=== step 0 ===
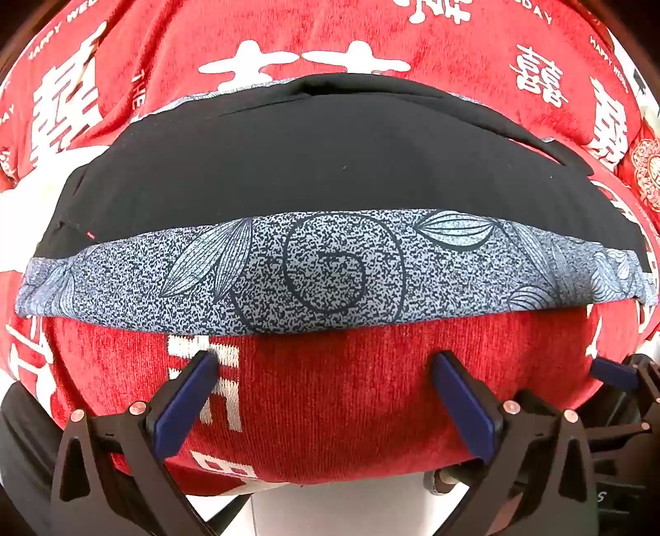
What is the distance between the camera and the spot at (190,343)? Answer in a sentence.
It's roughly 102mm from the lens.
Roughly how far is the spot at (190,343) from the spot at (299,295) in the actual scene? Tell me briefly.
Estimated: 56mm.
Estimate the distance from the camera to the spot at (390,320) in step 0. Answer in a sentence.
It's about 103mm away.
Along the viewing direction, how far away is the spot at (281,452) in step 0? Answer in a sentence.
The camera is 97mm from the spot at (281,452) in step 0.
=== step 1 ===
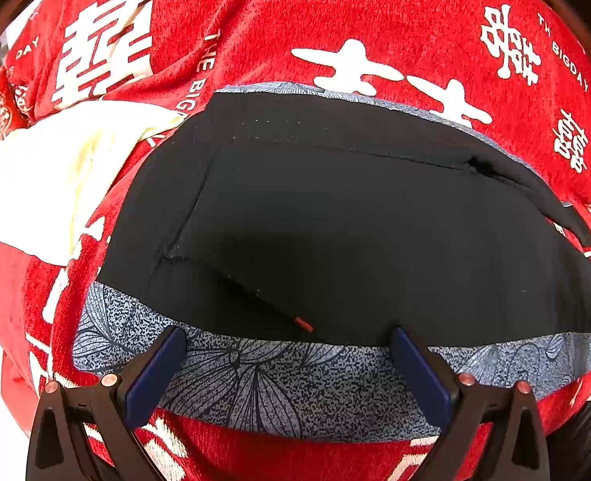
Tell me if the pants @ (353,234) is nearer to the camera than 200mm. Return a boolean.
true
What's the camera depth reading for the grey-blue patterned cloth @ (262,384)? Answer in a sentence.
It's roughly 92mm from the lens.
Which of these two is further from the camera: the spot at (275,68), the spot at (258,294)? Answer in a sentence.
I think the spot at (275,68).
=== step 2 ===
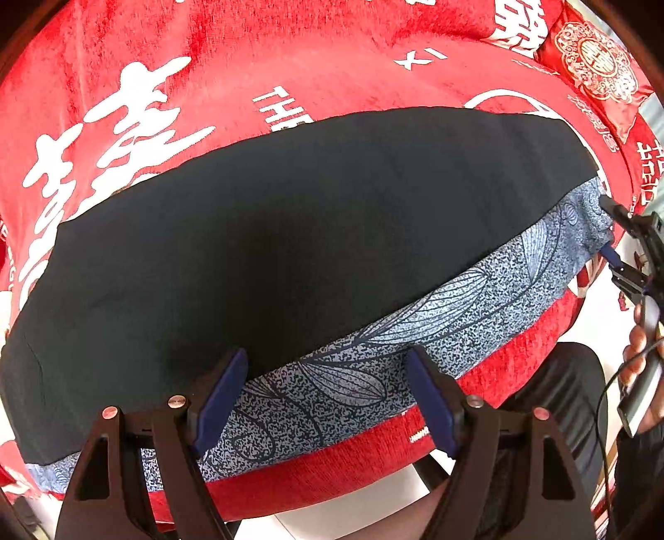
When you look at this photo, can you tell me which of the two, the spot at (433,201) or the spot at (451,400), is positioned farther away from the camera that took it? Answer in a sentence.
The spot at (433,201) is the farther one.
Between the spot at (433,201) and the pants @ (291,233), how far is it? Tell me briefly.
Roughly 75mm in a straight line.
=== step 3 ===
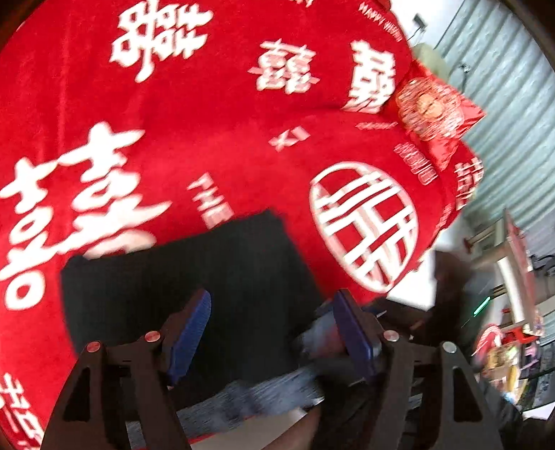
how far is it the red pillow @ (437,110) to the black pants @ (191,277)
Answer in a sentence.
It comes to 1033mm.
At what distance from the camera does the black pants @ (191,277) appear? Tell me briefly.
Depth: 220mm.
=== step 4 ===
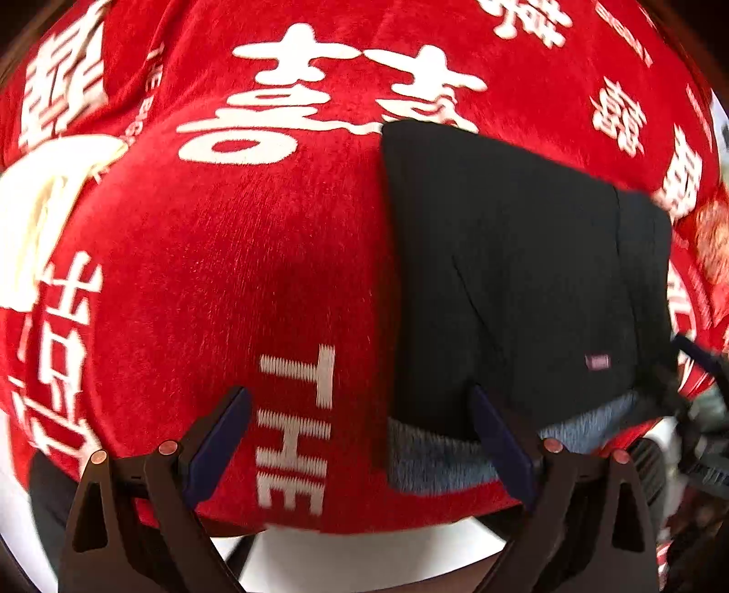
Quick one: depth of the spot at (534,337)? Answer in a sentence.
The spot at (534,337) sits about 123mm away.
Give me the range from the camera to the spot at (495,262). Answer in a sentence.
It's 134mm away.
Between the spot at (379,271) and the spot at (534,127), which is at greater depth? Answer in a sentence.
The spot at (534,127) is deeper.
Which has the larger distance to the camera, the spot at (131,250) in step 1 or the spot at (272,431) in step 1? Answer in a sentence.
The spot at (131,250) in step 1 sits farther back.
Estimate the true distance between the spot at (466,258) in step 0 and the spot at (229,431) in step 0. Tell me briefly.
About 137mm, straight-line.
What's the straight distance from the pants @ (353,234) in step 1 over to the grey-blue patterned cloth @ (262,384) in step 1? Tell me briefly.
Approximately 91mm.
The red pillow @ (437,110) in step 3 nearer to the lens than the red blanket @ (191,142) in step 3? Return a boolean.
false
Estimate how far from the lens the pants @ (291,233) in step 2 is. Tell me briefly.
Maybe 116mm.
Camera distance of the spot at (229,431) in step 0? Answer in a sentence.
It's roughly 96mm from the lens.
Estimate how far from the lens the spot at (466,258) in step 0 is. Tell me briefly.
Looks like 107mm.
